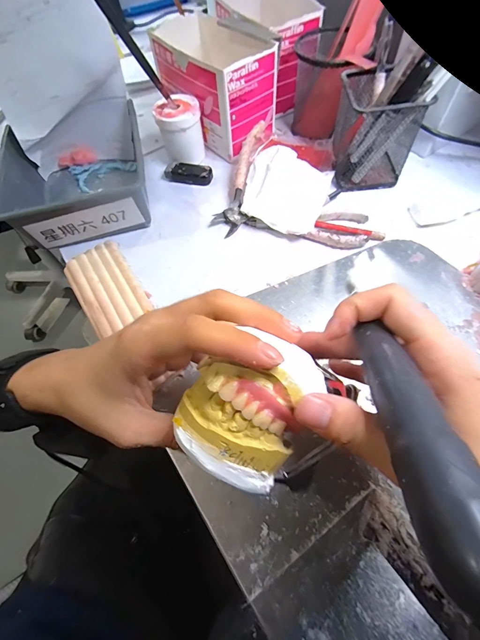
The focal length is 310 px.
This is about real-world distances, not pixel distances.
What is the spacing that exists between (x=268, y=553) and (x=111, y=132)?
0.50m

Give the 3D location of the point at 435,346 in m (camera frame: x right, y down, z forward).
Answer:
(0.089, 0.012, 0.140)

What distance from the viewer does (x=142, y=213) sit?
0.35m

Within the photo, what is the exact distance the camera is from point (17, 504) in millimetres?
1043

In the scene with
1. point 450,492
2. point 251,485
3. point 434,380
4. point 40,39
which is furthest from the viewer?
point 40,39

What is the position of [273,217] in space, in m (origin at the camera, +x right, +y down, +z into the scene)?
(0.036, -0.114, 0.341)

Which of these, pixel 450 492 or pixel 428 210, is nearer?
pixel 450 492

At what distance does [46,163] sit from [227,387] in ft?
1.41

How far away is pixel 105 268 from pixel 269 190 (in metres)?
0.20

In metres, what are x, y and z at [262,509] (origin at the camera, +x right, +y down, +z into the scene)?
(0.016, 0.139, 0.227)

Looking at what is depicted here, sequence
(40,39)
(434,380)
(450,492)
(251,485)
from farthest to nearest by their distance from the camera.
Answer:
(40,39) → (251,485) → (434,380) → (450,492)

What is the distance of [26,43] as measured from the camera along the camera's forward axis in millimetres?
328

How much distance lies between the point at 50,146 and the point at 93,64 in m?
0.11

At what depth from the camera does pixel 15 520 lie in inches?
40.39

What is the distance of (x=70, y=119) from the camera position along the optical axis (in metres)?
0.38

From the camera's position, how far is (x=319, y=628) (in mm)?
133

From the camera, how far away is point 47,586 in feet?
1.19

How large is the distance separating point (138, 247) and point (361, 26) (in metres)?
0.34

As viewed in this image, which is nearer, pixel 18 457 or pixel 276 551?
pixel 276 551

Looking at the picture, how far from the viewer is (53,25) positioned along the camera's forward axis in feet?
1.06

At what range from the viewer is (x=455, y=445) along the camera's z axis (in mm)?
108

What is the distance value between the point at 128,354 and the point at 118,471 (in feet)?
1.19

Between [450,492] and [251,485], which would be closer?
[450,492]
